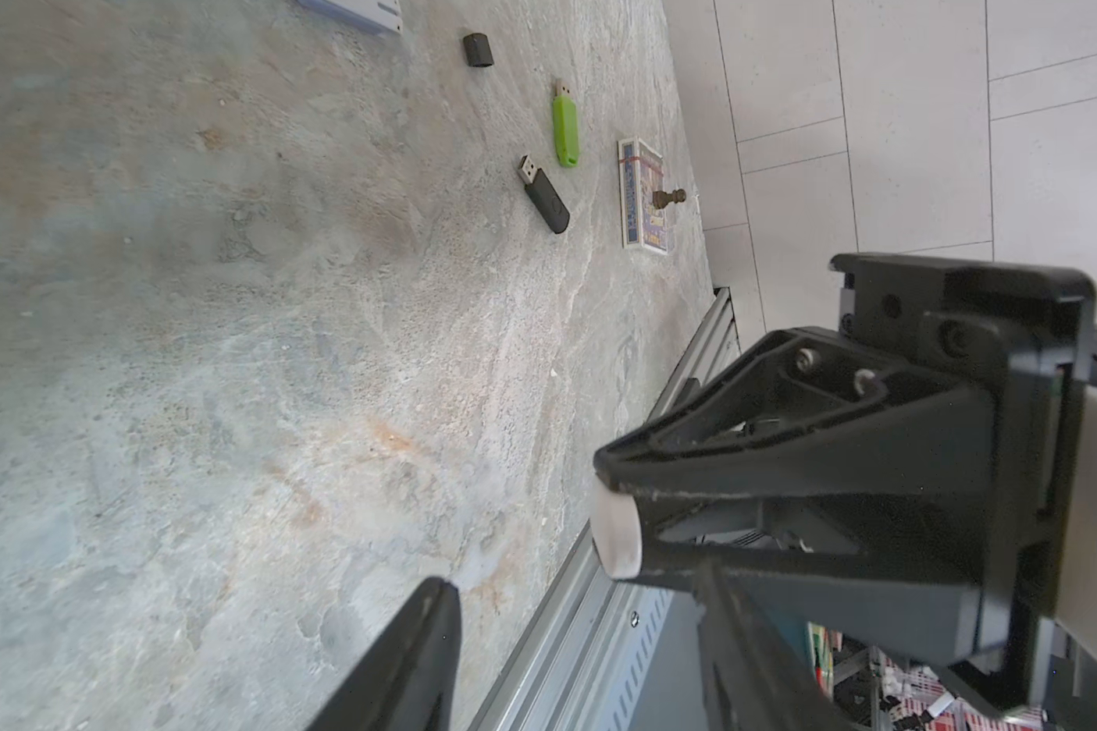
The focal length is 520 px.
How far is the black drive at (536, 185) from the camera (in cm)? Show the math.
True span ≈ 5.0 cm
Endpoints: (521, 160), (565, 230)
Span in the image = √((565 - 521)² + (230 - 160)²) = 83 px
Distance from the camera = focal length · true span / span in the image = 520 · 5.0 / 83 = 31.3 cm
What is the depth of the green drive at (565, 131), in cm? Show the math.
True span ≈ 5.5 cm
Endpoints: (562, 81), (568, 166)
Span in the image = √((568 - 562)² + (166 - 81)²) = 85 px
Distance from the camera = focal length · true span / span in the image = 520 · 5.5 / 85 = 33.6 cm
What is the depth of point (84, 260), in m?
0.135
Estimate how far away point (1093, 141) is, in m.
0.522
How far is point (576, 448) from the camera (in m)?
0.342
